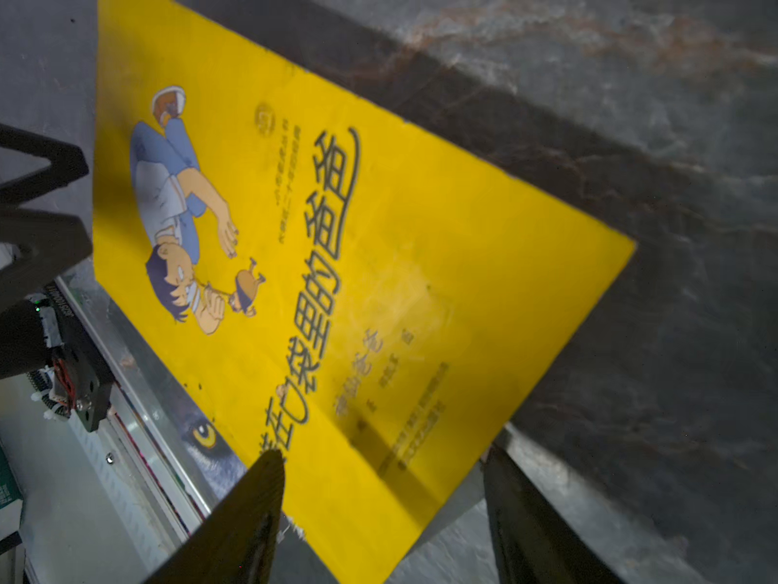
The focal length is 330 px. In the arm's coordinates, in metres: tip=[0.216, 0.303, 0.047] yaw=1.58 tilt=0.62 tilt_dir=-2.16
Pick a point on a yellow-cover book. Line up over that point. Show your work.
Yellow-cover book: at (356, 286)
Going straight down, the gripper lands at: (389, 455)
Error right in the image ≈ -0.011 m
Error up in the image ≈ 0.048 m
Image right, in the arm's axes = (cos(yaw), sin(yaw)) = (cos(1.58), sin(1.58)) = (-0.009, 1.000)
Image up, in the arm's axes = (-sin(yaw), cos(yaw)) = (-1.000, -0.009)
Move = error right * image right + error up * image up = -0.011 * (-0.009, 1.000) + 0.048 * (-1.000, -0.009) = (-0.048, -0.011) m
New position = tip + move = (0.216, 0.303) + (-0.048, -0.011) = (0.168, 0.292) m
Distance to move = sqrt((-0.048)^2 + (-0.011)^2) = 0.049 m
Lined up already (within 0.02 m)? 0.049 >= 0.02, so no
